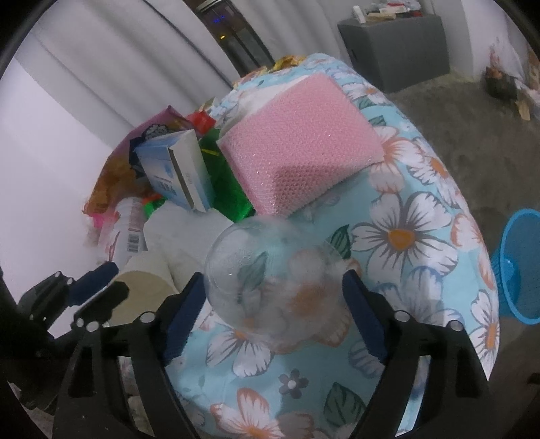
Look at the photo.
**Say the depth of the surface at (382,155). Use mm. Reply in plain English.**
The surface at (382,155) has a depth from the camera of 139 mm.

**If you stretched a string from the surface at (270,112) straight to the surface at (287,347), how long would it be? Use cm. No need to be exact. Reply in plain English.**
Going straight from the surface at (270,112) to the surface at (287,347) covers 15 cm.

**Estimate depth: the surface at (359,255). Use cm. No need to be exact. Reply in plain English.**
In camera coordinates, the surface at (359,255) has a depth of 12 cm.

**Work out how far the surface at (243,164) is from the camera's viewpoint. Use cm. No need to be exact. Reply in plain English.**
The camera sees the surface at (243,164) at a depth of 14 cm.

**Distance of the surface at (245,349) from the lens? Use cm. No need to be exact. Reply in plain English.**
Relative to the camera, the surface at (245,349) sits at a depth of 13 cm.

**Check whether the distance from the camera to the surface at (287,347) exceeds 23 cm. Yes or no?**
No.

